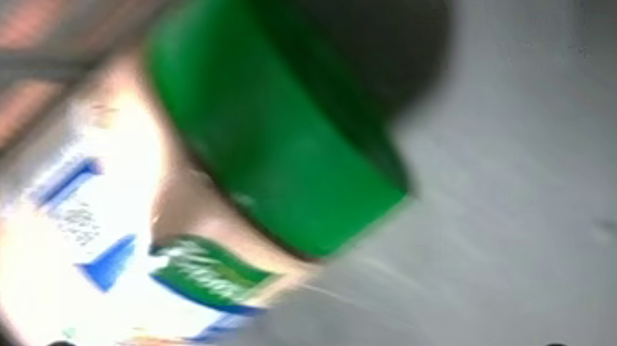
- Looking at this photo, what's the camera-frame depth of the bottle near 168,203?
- Roughly 111 millimetres.
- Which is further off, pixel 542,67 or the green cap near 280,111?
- That's pixel 542,67.
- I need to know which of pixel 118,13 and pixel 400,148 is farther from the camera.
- Pixel 400,148 is the farther one.
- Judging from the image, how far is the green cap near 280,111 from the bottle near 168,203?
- About 27 millimetres, straight-line.
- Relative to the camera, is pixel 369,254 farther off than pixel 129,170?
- Yes
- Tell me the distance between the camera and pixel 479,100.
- Looks like 162 millimetres.
